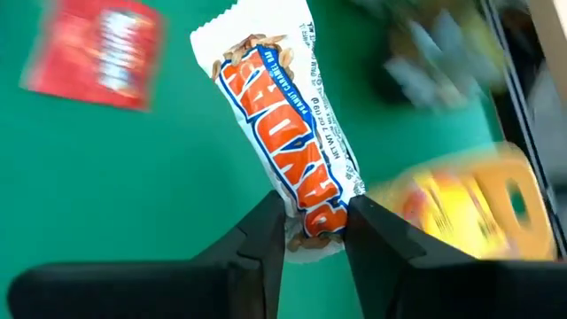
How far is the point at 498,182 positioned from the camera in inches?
10.78

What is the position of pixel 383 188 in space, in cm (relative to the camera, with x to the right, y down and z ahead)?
(9.6, 2.8, 27.2)

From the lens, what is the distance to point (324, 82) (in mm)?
270

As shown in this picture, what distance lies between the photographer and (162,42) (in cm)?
22.9

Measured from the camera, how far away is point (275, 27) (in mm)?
102

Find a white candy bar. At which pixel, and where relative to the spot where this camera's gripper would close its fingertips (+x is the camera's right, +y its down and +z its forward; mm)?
[283, 124], offset (-10, -30, -12)

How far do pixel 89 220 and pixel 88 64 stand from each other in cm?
11.2

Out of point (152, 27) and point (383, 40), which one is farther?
point (383, 40)

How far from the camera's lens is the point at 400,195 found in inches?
8.33

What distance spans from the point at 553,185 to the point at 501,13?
0.226 metres

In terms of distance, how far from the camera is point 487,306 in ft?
0.124

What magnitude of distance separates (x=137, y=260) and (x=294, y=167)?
6.52 inches

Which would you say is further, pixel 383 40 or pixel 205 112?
pixel 383 40

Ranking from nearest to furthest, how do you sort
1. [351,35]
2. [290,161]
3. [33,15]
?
[290,161] → [33,15] → [351,35]

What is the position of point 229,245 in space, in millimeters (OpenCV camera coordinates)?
(-12, 20, 66)

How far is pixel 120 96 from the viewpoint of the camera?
0.696 ft

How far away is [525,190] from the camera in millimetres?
258

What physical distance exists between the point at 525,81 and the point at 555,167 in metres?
0.112
